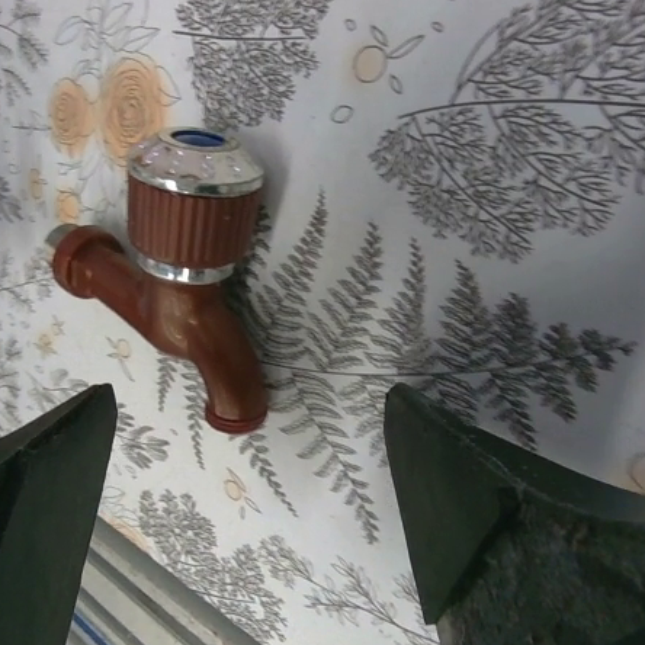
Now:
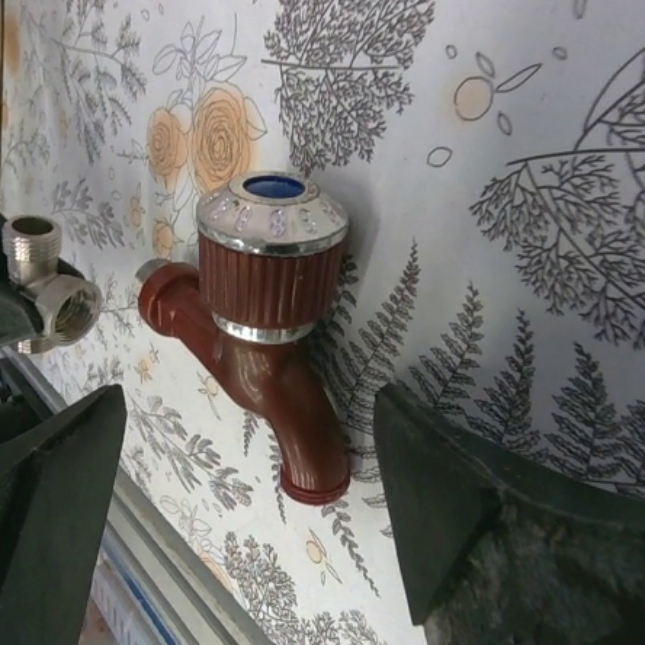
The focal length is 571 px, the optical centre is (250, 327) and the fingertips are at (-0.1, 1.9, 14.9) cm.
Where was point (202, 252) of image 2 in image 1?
[132, 197]
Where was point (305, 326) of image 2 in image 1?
[228, 266]
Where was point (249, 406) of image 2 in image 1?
[173, 351]
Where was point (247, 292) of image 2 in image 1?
[178, 233]
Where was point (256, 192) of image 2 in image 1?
[184, 141]
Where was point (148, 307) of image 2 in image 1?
[63, 268]
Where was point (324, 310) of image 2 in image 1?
[242, 254]
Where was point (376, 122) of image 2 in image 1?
[286, 86]
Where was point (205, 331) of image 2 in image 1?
[124, 288]
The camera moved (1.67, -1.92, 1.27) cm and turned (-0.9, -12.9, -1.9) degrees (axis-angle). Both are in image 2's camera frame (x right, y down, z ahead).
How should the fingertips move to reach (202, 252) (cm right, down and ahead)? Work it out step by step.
In image 1: (132, 197)
Lens distortion: small
With the camera's turn undone = (132, 197) rotated by (0.9, 12.9, 1.9) degrees = (266, 188)
Shift in x = 266 - 202 = 64 px
Pixels from centre = 266 - 250 = 16 px
Depth = (focal length · move right - pixels from centre · move ahead) / shift = (571 · 1.67 - 16 · 1.27) / 64 = (953.57 - 20.32) / 64 = 933.25 / 64 = 14.6 cm
Right of the camera = (x - centre x) · depth / focal length = (202 - 250) · 14.6 / 571 = -1.2 cm
Down from the camera = (y - centre y) · depth / focal length = (252 - 327) · 14.6 / 571 = -1.9 cm
From the fingertips = (right, down, depth) - fingertips = (-1.2, -1.9, 14.6) - (-0.1, 1.9, 14.9) = (-1.1, -3.8, -0.3) cm
Between the fingers? no
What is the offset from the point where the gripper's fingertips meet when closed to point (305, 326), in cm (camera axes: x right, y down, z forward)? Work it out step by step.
In image 1: (228, 266)
Lens distortion: small
With the camera's turn undone = (228, 266) rotated by (0.9, 12.9, 1.9) degrees = (360, 257)
Shift in y = 257 - 326 = -69 px
Pixels from centre = 257 - 327 = -70 px
Depth = (focal length · move down - pixels from centre · move ahead) / shift = (571 · (-1.92) - (-70) · 1.27) / (-69) = (-1096.32 - (-88.9)) / (-69) = -1007.42 / (-69) = 14.6 cm
Right of the camera = (x - centre x) · depth / focal length = (305 - 250) · 14.6 / 571 = 1.4 cm
Down from the camera = (y - centre y) · depth / focal length = (326 - 327) · 14.6 / 571 = 0.0 cm
From the fingertips = (right, down, depth) - fingertips = (1.4, 0.0, 14.6) - (-0.1, 1.9, 14.9) = (1.5, -1.9, -0.3) cm
Between the fingers? maybe
